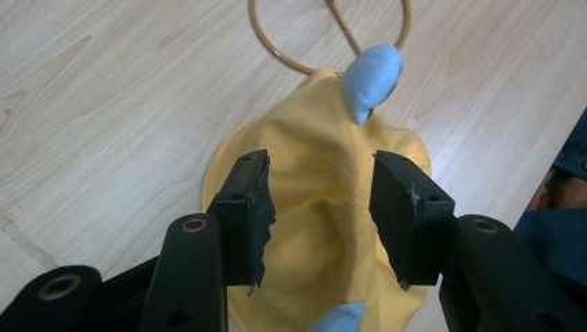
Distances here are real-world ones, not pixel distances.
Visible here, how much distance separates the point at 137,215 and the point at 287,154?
154 mm

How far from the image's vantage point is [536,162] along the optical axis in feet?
0.921

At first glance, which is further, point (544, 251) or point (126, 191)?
point (544, 251)

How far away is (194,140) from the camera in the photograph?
0.848 ft

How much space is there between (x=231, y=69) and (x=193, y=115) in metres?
0.055

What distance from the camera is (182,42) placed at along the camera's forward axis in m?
0.278

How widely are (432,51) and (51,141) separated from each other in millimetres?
357

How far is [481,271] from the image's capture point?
5.6cm

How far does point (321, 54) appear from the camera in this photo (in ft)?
0.939

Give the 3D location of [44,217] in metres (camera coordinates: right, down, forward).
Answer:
(-0.197, 0.041, 0.237)

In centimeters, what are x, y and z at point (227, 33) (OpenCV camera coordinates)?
(-6.2, -12.6, 28.4)

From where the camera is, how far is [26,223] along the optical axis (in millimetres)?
235

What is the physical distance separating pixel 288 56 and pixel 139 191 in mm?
179

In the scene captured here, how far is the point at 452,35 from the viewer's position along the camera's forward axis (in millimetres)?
304

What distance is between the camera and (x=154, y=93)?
266mm

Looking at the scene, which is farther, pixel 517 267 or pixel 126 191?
pixel 126 191

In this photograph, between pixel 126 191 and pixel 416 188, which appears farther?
pixel 126 191
